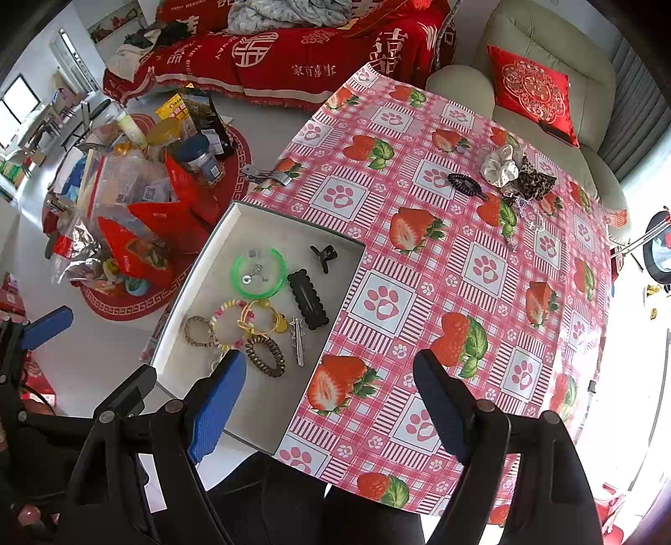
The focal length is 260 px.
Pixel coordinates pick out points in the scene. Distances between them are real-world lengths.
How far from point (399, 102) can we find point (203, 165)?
0.51m

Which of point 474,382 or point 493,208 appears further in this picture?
point 493,208

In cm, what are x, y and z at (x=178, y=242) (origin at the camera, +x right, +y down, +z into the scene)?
(-34.4, -10.1, 51.5)

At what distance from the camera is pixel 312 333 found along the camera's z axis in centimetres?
32.3

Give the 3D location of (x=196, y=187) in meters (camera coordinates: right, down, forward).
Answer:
(-0.313, -0.233, 0.521)

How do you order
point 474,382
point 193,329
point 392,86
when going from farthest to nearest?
1. point 392,86
2. point 193,329
3. point 474,382

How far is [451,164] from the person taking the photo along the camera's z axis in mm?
402

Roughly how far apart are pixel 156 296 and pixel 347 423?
22.23 inches

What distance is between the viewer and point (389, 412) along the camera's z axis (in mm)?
297

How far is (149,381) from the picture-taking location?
0.395 feet

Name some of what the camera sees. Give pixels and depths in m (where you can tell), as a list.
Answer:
- black coil tie (464, 183)
- brown coil hair tie (265, 355)
- white scrunchie (499, 166): 0.368 m
- leopard scrunchie (535, 182): 0.355 m
- shallow white tray (218, 235): 0.353 m
- green bangle (259, 273)

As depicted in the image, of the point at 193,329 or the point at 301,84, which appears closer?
the point at 193,329

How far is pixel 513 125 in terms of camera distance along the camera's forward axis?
0.58m

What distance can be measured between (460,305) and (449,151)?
30.5cm

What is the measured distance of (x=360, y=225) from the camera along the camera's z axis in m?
0.37

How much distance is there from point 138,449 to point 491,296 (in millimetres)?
416

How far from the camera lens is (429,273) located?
34.4 cm

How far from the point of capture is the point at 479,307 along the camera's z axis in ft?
1.07
